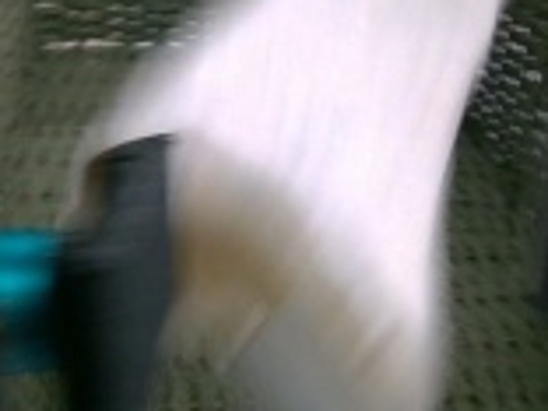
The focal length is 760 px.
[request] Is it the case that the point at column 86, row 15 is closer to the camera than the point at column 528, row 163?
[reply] Nope.
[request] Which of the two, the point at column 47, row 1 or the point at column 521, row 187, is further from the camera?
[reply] The point at column 47, row 1 lies farther out.
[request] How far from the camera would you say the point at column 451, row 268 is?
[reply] 328 millimeters from the camera.
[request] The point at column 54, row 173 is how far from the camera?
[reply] The depth is 360 millimeters.
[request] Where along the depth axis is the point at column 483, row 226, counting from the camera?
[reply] It's 349 millimeters away.
